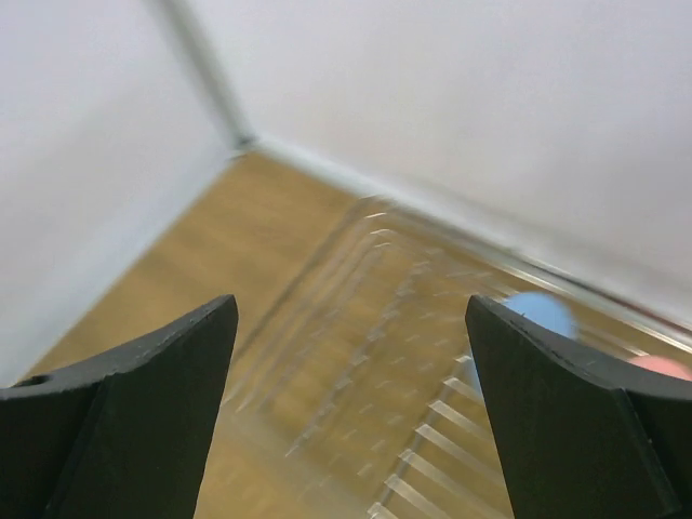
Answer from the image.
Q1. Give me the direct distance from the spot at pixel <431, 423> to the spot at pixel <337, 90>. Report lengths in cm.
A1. 40.1 cm

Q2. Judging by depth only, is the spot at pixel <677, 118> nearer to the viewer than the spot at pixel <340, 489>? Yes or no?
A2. yes

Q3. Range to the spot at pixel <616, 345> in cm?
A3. 47.7 cm

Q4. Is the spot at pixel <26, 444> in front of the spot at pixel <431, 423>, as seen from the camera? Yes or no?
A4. yes

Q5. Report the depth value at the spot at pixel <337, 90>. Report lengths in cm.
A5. 49.5 cm

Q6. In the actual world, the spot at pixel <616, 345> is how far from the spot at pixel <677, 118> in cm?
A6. 26.9 cm

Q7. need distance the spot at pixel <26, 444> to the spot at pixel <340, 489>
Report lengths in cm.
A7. 46.6 cm

